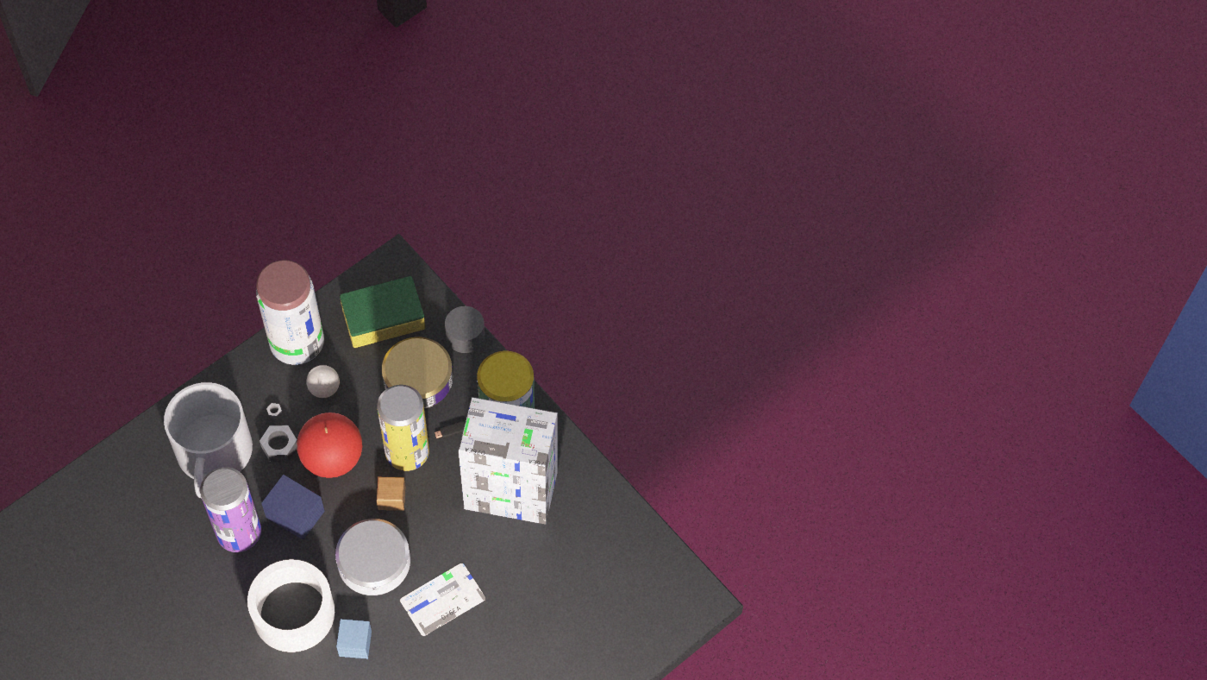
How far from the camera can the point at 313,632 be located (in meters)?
2.39

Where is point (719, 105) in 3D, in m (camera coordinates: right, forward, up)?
(0.211, 3.834, 0.427)

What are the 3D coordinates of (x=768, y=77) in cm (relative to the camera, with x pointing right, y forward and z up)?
(30.3, 386.5, 48.2)

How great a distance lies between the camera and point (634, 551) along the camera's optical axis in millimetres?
2481

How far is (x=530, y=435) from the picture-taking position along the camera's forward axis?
2363mm

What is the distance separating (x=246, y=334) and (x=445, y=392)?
1.13m

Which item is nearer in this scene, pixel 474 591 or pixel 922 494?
pixel 474 591

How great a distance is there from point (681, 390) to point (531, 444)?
122.7 cm

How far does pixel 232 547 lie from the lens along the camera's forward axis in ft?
8.05

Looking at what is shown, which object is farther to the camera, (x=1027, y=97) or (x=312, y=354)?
(x=1027, y=97)

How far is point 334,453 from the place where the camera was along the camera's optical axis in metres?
2.46

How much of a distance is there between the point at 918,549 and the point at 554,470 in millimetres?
1131

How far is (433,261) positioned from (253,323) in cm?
32.9

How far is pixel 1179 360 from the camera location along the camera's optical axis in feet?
11.00

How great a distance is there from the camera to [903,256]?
3694mm

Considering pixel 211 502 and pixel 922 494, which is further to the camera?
pixel 922 494

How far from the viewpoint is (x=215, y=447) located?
252.8 cm
